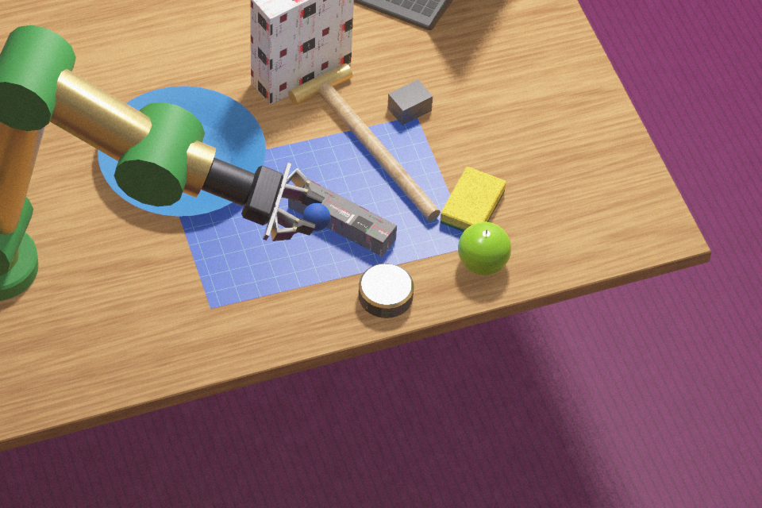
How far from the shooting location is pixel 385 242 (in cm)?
387.5

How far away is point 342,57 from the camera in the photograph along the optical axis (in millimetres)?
4106

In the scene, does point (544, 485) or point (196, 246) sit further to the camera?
point (544, 485)

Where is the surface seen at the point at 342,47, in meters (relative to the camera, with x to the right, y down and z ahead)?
(-0.063, -0.341, 4.084)

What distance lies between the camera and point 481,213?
3920 mm

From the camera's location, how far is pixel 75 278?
385.0 cm

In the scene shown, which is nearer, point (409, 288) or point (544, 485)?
point (409, 288)

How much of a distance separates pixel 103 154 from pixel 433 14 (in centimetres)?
62.8

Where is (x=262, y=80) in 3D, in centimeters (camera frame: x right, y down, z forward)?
(-19.4, -28.3, 405.2)

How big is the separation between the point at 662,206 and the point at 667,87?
1.216 m

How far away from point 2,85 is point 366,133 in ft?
2.591

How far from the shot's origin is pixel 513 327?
477.3 centimetres

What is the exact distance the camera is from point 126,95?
407.6 centimetres

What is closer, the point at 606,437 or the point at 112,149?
the point at 112,149

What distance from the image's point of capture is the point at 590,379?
15.446ft

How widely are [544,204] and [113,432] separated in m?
1.063

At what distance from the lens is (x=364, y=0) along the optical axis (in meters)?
4.207
